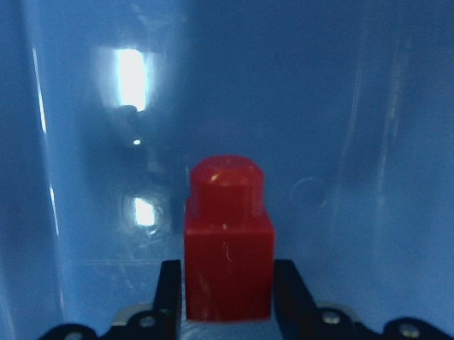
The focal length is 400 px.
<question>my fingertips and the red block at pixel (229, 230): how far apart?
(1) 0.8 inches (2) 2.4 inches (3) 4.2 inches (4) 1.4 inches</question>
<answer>(4)</answer>
